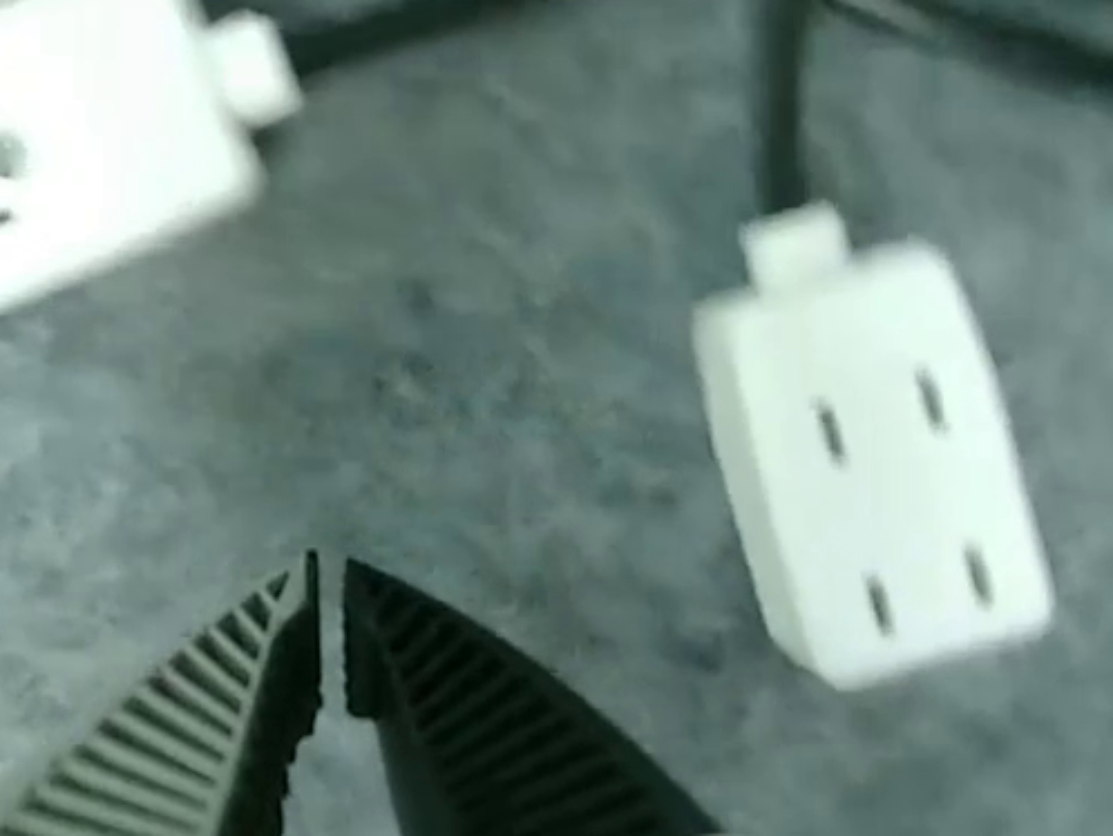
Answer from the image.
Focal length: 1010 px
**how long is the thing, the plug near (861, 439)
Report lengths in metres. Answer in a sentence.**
Based on the photo, the length of the plug near (861, 439) is estimated at 0.057 m.

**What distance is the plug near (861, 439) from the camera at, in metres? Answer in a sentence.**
Relative to the camera, the plug near (861, 439) sits at a depth of 0.119 m.

